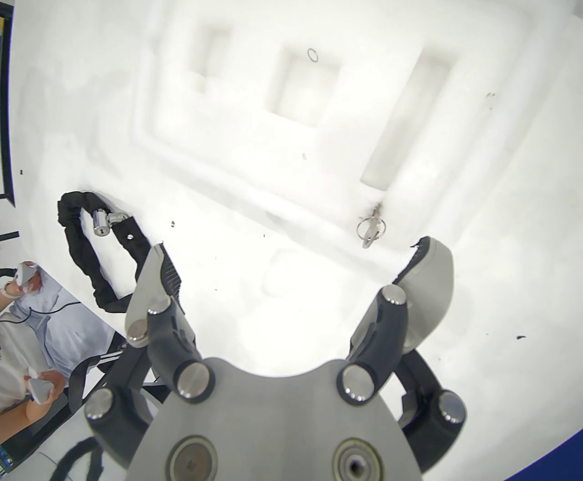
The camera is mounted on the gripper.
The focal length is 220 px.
Tell me if the key at pixel (371, 227) is nearer to the camera than 40 cm. (Y/N)
=> Y.
Depth estimate for the foam tray at pixel (227, 137), please. Measure in centimetres.
=> Approx. 18.9 cm.
Say whether point (503, 350) sits closer to the lens than point (393, 151) does. (Y/N)
=> N.
Tell me how far into the scene point (442, 53) sits, measured from the camera. Measure in centimetres.
=> Approx. 13.0 cm.
Give the depth of point (197, 278) relative to the camera. Measure in centimetres.
=> Approx. 29.9 cm.
depth of point (240, 411)
Measure in centimetres.
=> Approx. 5.0 cm.
Estimate how far the foam tray at pixel (227, 137) lies from the key at pixel (371, 227) in the physical scene. Measure in centimetres.
=> Approx. 14.4 cm.
Distance of point (476, 106) from the lens in centimetres?
=> Approx. 13.1 cm.
